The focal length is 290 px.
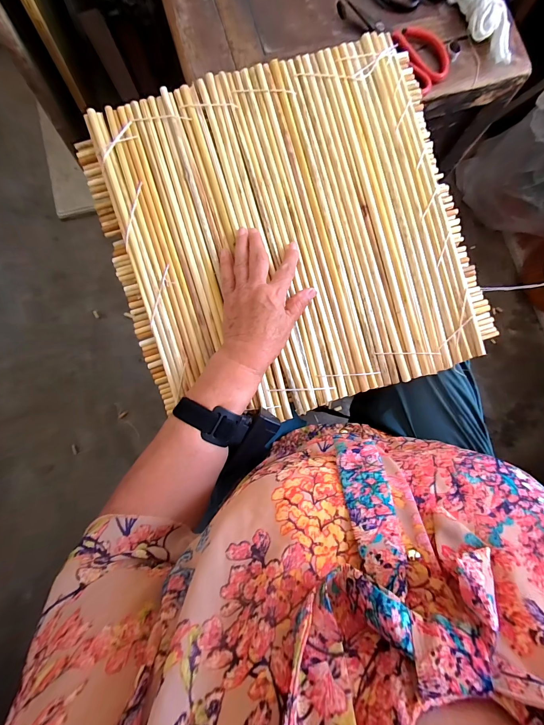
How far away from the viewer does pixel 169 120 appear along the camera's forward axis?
1.155ft

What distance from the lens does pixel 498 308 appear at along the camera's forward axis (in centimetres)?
88.4

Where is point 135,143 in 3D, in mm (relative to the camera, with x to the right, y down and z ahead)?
(-161, -261, 355)

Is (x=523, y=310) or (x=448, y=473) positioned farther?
(x=523, y=310)

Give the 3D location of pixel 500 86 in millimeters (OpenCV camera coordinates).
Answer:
(317, -382, 399)

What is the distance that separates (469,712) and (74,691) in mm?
192

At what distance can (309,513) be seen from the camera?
20.3 centimetres

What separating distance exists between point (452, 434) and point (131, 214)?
0.473 meters

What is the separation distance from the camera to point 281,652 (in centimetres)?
14.3

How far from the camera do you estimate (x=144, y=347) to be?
0.372m

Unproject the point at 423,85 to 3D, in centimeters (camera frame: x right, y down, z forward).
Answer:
(19.7, -35.8, 37.6)

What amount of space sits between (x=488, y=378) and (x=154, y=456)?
973mm

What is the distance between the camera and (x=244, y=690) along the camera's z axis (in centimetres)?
13.6

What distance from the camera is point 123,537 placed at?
0.249 metres

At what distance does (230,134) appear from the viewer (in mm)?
354

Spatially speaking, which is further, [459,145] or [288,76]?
[459,145]

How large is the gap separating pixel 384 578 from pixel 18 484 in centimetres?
108.7

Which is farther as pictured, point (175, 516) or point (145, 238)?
point (145, 238)

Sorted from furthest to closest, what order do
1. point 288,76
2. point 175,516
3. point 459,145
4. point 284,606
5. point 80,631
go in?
1. point 459,145
2. point 288,76
3. point 175,516
4. point 80,631
5. point 284,606

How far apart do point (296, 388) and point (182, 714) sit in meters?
0.268

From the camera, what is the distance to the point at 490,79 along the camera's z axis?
38.8cm

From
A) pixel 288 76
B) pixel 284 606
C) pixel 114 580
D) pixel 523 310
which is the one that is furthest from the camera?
pixel 523 310

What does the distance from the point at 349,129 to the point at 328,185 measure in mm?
70
